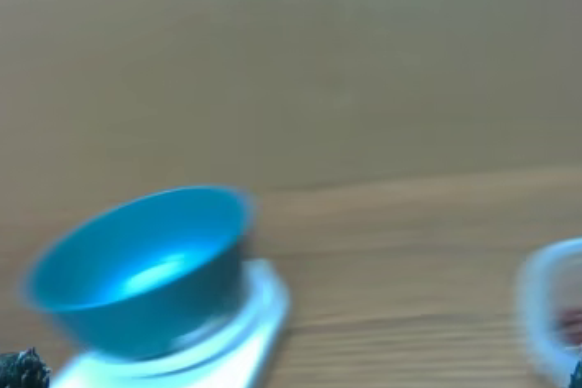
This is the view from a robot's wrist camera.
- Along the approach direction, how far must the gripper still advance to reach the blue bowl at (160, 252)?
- Roughly 33.1 cm ahead of the tips.
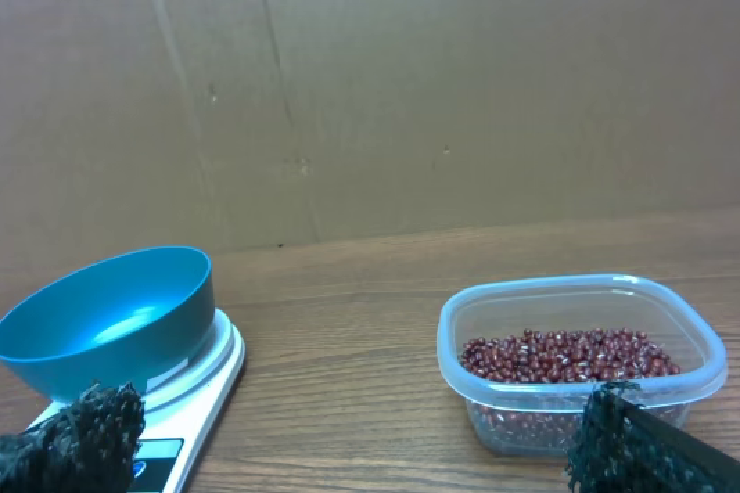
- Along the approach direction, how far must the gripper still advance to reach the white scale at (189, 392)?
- Roughly 20.4 cm ahead of the tips.
